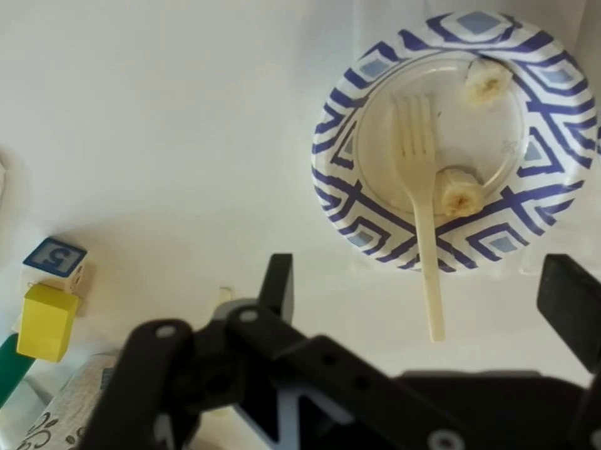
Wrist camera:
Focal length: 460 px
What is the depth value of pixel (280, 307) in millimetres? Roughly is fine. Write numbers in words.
one hundred twenty-six millimetres

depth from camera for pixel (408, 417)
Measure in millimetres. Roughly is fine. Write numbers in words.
seventy-two millimetres

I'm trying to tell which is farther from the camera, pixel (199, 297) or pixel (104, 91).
pixel (199, 297)

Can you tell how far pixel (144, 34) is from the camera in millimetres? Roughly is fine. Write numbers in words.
two hundred fifty-five millimetres

